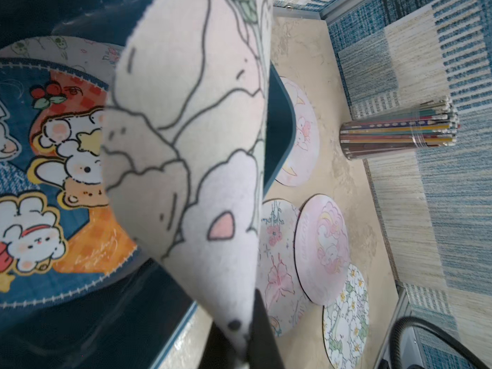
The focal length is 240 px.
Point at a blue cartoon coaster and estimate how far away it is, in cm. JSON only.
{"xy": [27, 242], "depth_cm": 17.1}
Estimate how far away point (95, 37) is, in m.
0.22
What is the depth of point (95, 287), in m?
0.20
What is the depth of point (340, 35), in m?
0.57
